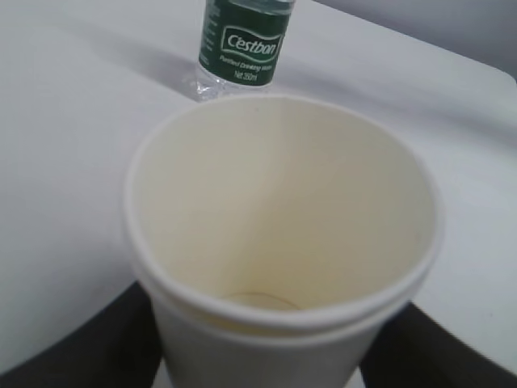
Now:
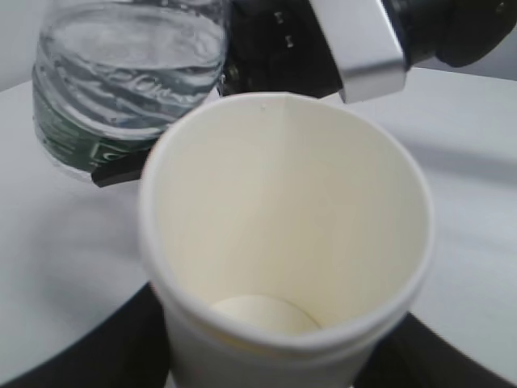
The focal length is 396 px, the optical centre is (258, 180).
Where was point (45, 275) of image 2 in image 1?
[102, 117]
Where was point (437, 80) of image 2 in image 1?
[432, 51]
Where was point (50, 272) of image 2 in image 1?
[106, 116]
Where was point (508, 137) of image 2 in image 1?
[484, 106]
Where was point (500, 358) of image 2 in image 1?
[458, 237]
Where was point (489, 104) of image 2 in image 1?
[473, 79]
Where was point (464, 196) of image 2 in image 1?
[445, 137]
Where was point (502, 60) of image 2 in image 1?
[489, 47]
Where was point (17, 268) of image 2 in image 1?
[76, 107]
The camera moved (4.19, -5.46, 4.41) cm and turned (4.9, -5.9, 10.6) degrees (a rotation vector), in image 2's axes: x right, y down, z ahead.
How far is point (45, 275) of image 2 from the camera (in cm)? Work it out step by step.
Match in image 1: (102, 117)
Lens distortion: small
Without the rotation = (102, 117) rotated by (-4.9, 5.9, -10.6) degrees = (143, 178)
Disparity in x = 143 - 45 = 98 px
Pixels from centre = 143 - 258 = -115 px
Depth = (focal length * move right - pixels from centre * move ahead) / disparity = (396 * 4.19 - (-115) * 4.41) / 98 = (1659.24 - (-507.15)) / 98 = 2166.39 / 98 = 22.1 cm
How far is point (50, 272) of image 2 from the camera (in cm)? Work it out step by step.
Match in image 1: (106, 116)
Lens distortion: small
Without the rotation = (106, 116) rotated by (-4.9, 5.9, -10.6) degrees = (146, 176)
Disparity in x = 146 - 50 = 96 px
Pixels from centre = 146 - 258 = -112 px
Depth = (focal length * move right - pixels from centre * move ahead) / disparity = (396 * 4.19 - (-112) * 4.41) / 96 = (1659.24 - (-493.92)) / 96 = 2153.16 / 96 = 22.4 cm
